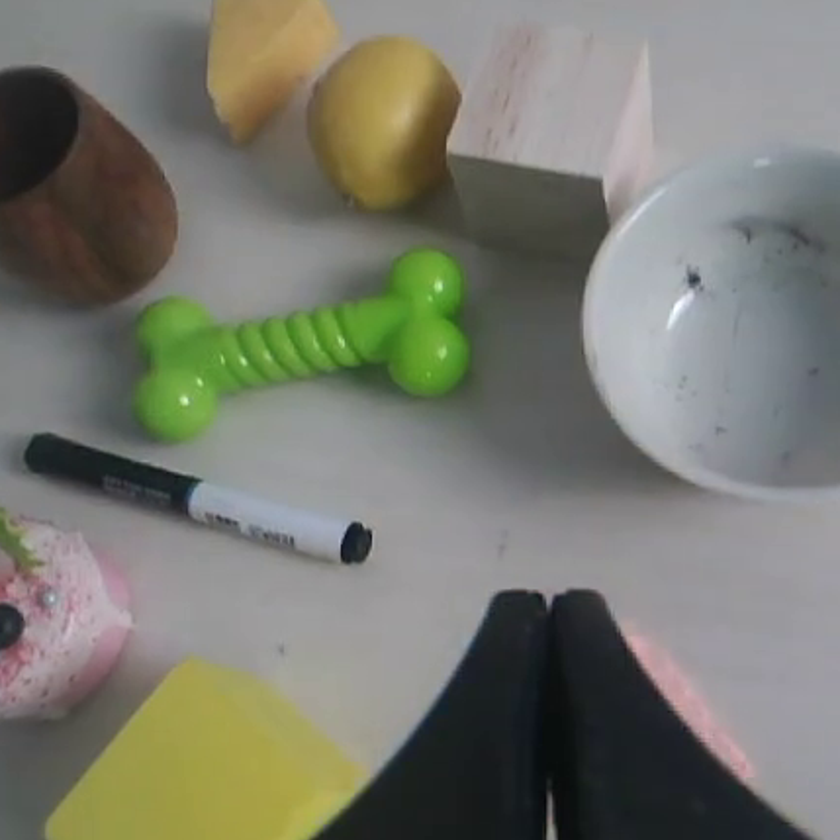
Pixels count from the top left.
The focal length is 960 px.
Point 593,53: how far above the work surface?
5.9 centimetres
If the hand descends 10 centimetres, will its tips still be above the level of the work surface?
yes
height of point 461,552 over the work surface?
0.0 centimetres
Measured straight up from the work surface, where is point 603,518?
0.0 centimetres
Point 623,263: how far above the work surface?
4.6 centimetres
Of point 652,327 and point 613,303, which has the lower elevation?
point 652,327
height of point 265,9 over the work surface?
2.8 centimetres
